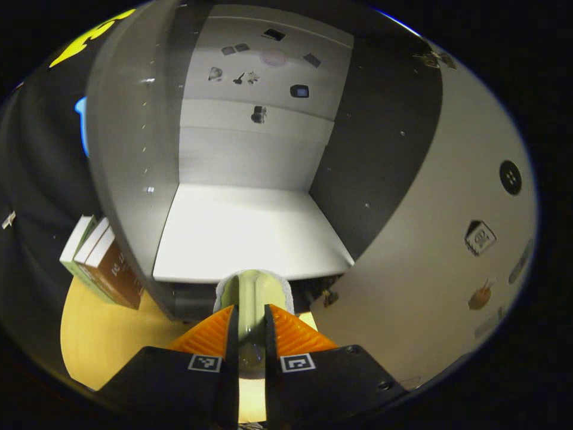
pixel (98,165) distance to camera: 9 centimetres.
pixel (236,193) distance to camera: 45 centimetres.
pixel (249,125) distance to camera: 38 centimetres.
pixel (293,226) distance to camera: 42 centimetres.
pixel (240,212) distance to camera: 40 centimetres.
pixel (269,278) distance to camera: 17 centimetres.
